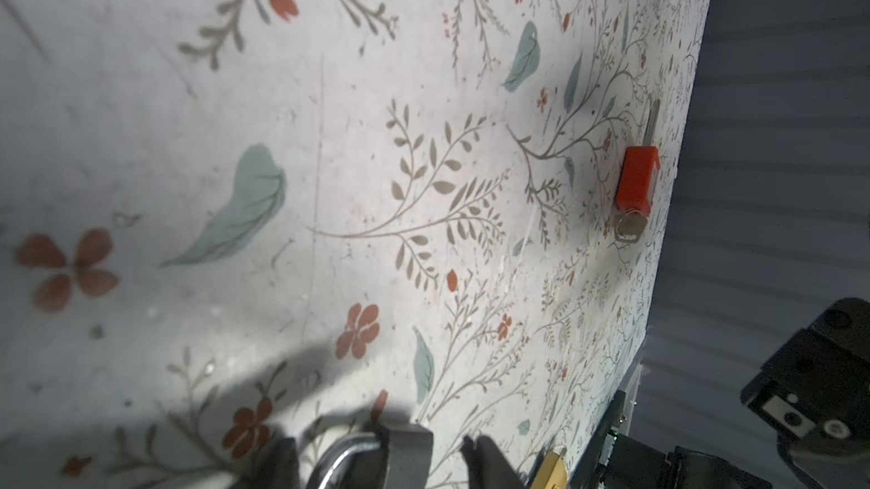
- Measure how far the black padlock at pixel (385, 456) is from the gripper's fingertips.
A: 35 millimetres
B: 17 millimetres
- B
